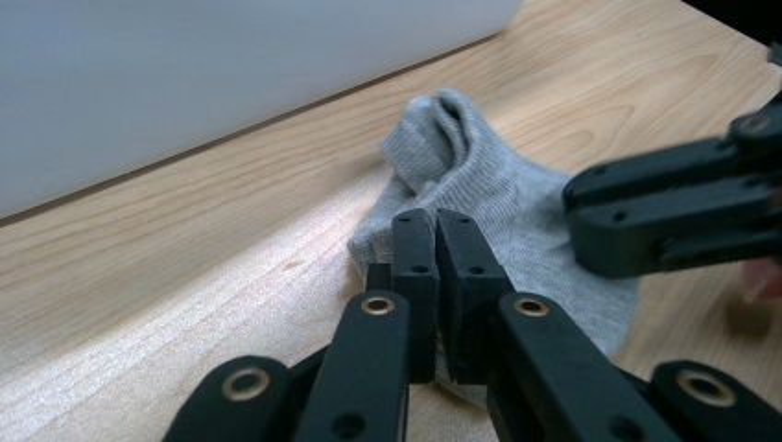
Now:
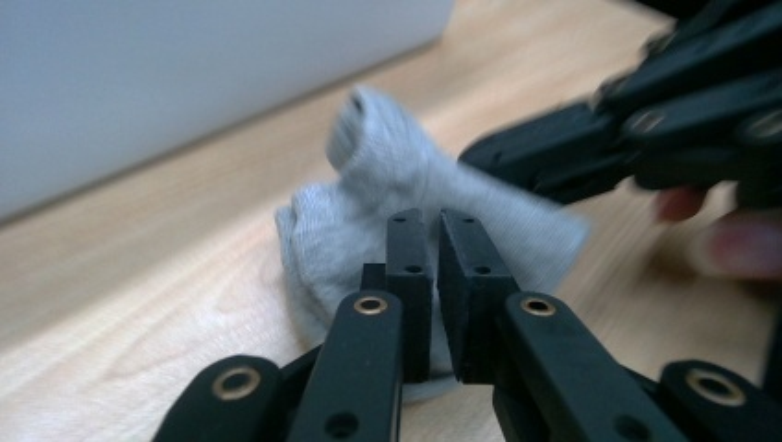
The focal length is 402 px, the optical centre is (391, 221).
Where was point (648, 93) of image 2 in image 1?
out of view
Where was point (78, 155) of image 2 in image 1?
[141, 134]
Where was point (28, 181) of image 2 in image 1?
[87, 160]
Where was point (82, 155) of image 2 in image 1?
[145, 134]
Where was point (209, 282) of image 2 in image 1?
[279, 288]
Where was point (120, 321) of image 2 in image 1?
[186, 328]
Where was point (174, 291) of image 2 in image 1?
[242, 297]
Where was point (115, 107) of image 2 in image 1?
[186, 83]
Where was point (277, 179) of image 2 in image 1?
[346, 174]
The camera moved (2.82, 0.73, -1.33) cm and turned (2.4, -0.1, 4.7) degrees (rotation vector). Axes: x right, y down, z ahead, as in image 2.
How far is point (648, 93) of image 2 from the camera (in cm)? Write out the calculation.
Match in image 1: out of view, so can't triangulate
Depth by eye ≈ 10.5 cm
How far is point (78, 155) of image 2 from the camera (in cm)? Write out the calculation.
Match in image 1: (141, 134)
Lens distortion: small
Corrected for the turn = (141, 134) rotated by (-2.4, 0.1, -4.7) degrees = (138, 172)
Parallax in x = 138 - 78 = 60 px
Pixels from centre = 138 - 391 = -253 px
Depth = (focal length * move right - pixels from centre * move ahead) / parallax = (402 * 2.82 - (-253) * (-1.33)) / 60 = (1133.64 - 336.49) / 60 = 797.15 / 60 = 13.3 cm
